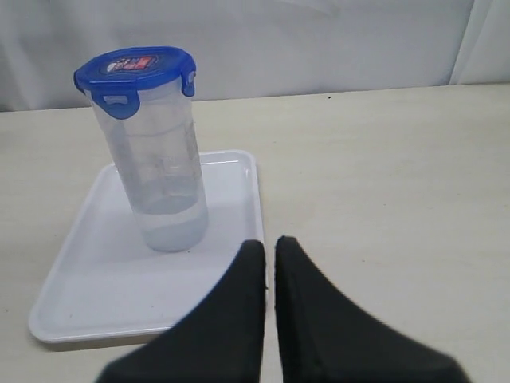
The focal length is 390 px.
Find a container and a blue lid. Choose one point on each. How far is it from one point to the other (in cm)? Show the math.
Container: pixel (139, 89), depth ≈ 27.1 cm
Blue lid: pixel (115, 75), depth ≈ 27.8 cm
Gap across the image ≈ 2.1 cm
Depth gap = 27.8 - 27.1 = 0.7 cm
Total distance = √(gap across the image² + depth gap²) = √(2.1² + 0.7²) = 2.2 cm
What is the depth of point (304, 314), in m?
0.074
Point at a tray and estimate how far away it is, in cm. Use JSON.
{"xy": [110, 287], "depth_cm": 35.7}
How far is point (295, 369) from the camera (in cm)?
7.1
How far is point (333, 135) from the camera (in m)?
0.558
